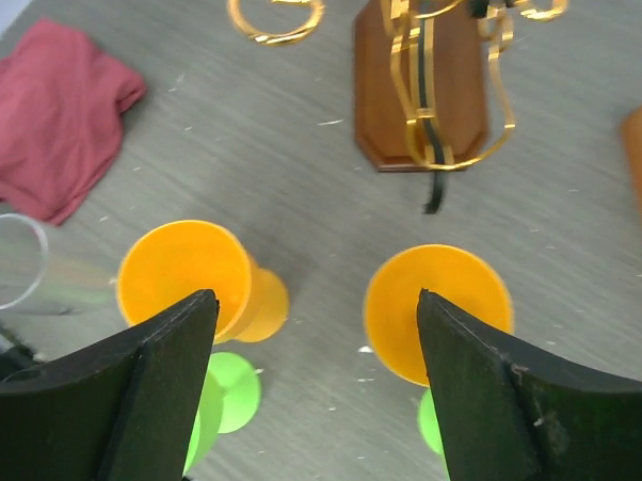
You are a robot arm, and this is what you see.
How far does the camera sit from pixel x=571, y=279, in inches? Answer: 15.5 in.
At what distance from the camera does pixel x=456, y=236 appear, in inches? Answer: 16.3 in.
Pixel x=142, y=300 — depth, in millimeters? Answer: 275 mm.
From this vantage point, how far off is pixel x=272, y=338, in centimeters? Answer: 40.9 cm.
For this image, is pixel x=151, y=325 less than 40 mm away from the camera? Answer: No.
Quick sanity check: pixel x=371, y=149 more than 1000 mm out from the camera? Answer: No.
